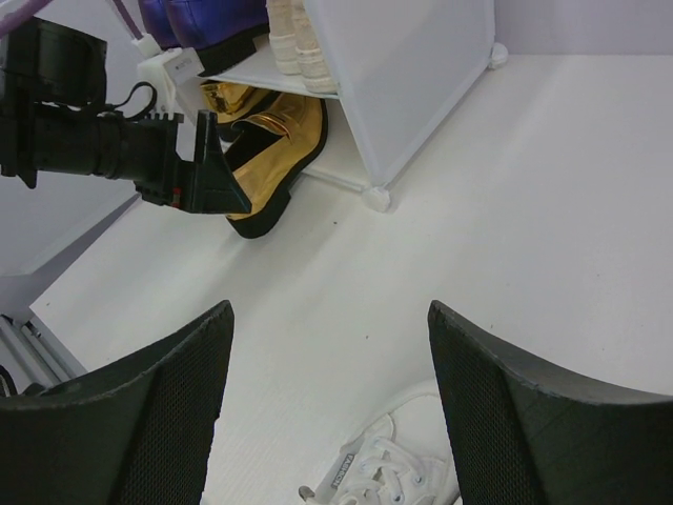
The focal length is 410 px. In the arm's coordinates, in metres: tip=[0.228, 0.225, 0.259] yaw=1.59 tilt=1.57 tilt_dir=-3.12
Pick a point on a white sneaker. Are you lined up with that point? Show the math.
White sneaker: pixel (398, 462)
Going straight down, the gripper lands at: (426, 451)
Gap right in the picture ~ -0.019 m
Gap up in the picture ~ -0.008 m
Picture right, in the arm's axes = (cos(yaw), sin(yaw)) = (cos(1.59), sin(1.59)) = (-0.019, 1.000)
Picture up, in the arm's axes = (-sin(yaw), cos(yaw)) = (-1.000, -0.019)
Move = gap right * picture right + gap up * picture up = -0.019 * (-0.019, 1.000) + (-0.008) * (-1.000, -0.019) = (0.008, -0.019) m
Target = tip + move = (0.228, 0.225) + (0.008, -0.019) = (0.236, 0.206) m
Length of the move = sqrt(0.008**2 + (-0.019)**2) = 0.021 m
Lined up (within 0.02 m)? 0.021 >= 0.02, so no
